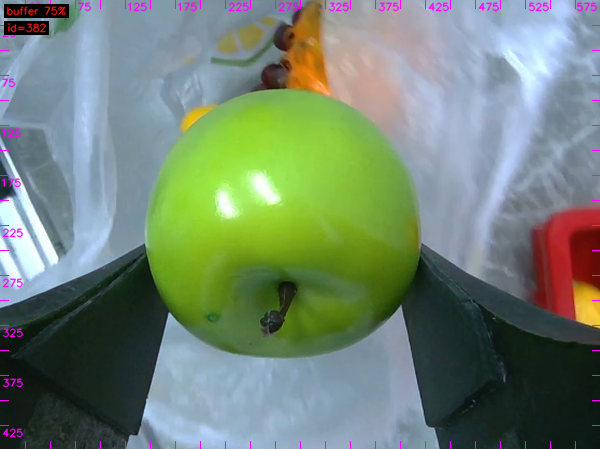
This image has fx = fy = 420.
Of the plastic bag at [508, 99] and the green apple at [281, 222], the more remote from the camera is the plastic bag.
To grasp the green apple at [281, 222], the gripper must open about 2.8 inches.
